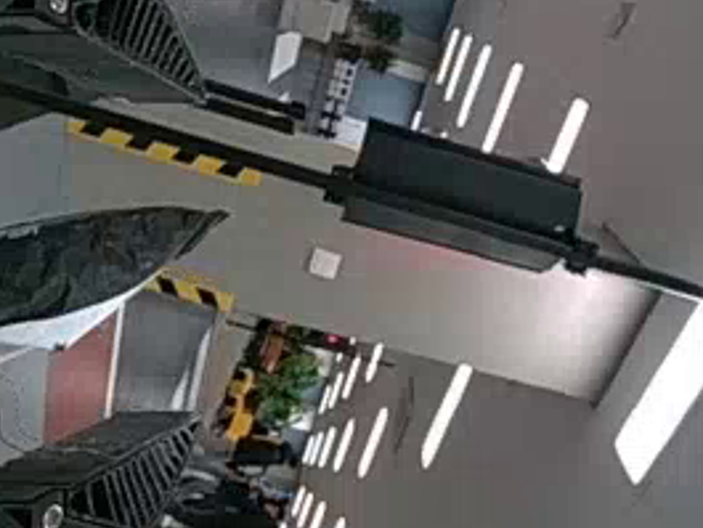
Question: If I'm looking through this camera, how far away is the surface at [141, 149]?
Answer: approx. 2.38 m

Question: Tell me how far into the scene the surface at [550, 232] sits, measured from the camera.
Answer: approx. 1.71 m

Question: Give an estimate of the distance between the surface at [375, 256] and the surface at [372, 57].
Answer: approx. 9.92 m

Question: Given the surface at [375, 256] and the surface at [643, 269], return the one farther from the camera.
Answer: the surface at [375, 256]

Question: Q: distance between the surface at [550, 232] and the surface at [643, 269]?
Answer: approx. 0.31 m

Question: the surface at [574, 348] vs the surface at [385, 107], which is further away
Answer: the surface at [385, 107]

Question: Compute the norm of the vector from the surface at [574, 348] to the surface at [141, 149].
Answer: approx. 2.09 m

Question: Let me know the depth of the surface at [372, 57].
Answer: approx. 11.52 m

